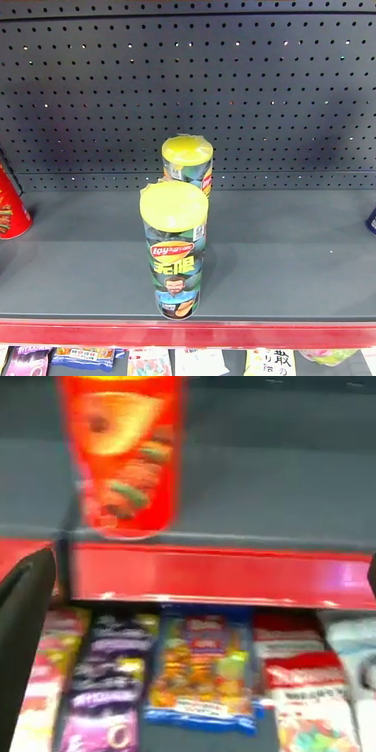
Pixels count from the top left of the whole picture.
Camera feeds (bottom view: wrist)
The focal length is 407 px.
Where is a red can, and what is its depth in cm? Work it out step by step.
Location: (119, 444)
Opposite edges: (71, 444), (179, 444)
Size in pixels = 179 - 71 = 108 px
True size ≈ 6.7 cm
Distance = focal length * true size / size in pixels = 407 * 6.7 / 108 = 25.2 cm
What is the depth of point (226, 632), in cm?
68.8
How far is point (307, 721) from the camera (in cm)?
60.1
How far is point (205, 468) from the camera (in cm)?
35.3
